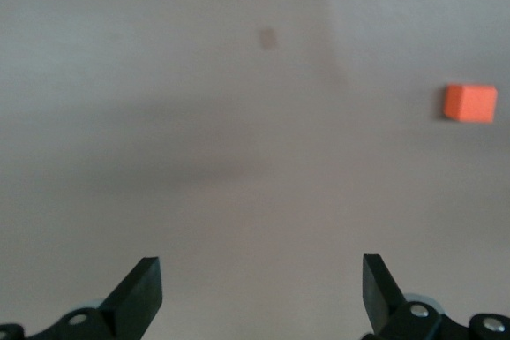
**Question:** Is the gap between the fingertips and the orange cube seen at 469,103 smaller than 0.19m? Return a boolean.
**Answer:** false

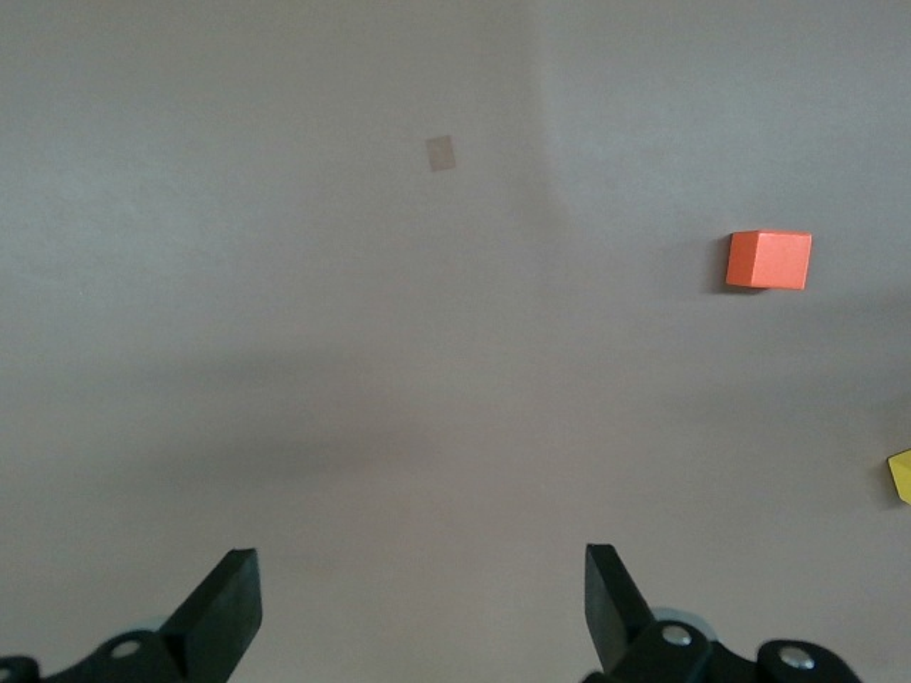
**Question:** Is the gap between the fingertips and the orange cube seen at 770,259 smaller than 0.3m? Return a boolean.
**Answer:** false

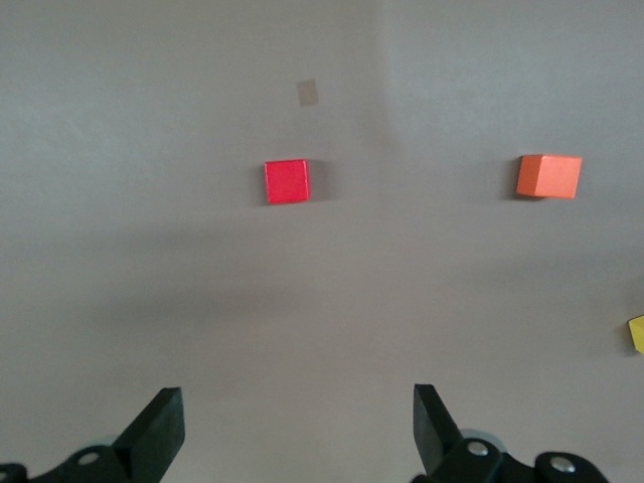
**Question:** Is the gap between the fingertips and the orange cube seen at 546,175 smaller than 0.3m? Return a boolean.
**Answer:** false

